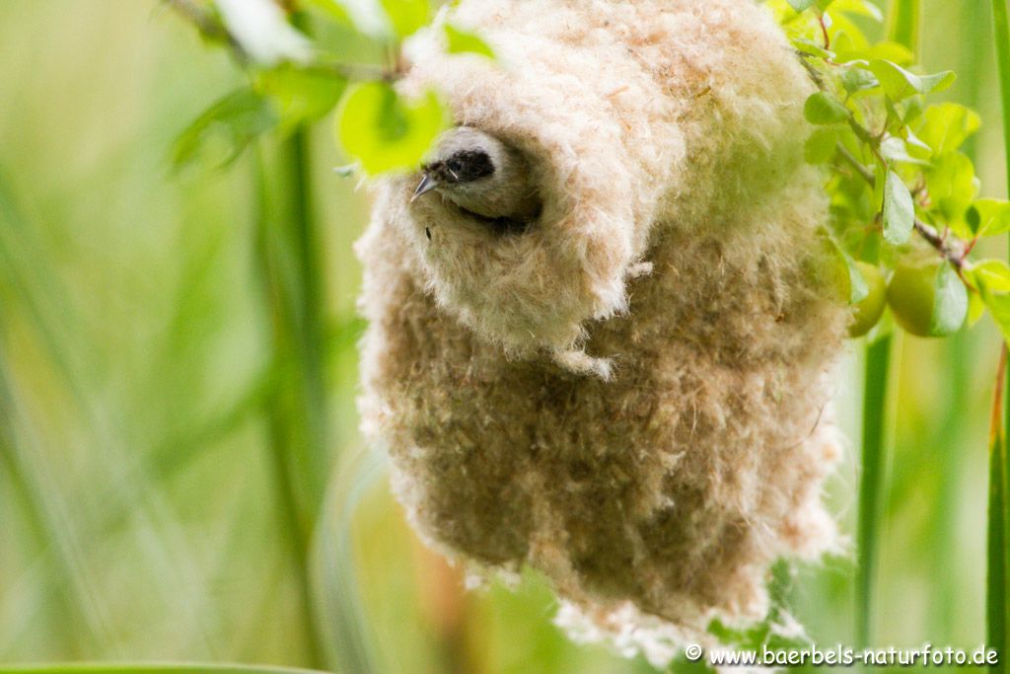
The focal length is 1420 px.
Width of the small green fruit at (927,297) please. Reply in plain English.
Around 1.7 centimetres across.
Estimate the camera's range to the small green fruit at (927,297). Reply in plain English.
Its depth is about 31.7 centimetres.
Please tell me whether the green stem at (871,480) or the thin branch at (917,223) is farther from the camera. Reply in plain English.
The green stem sits farther back.
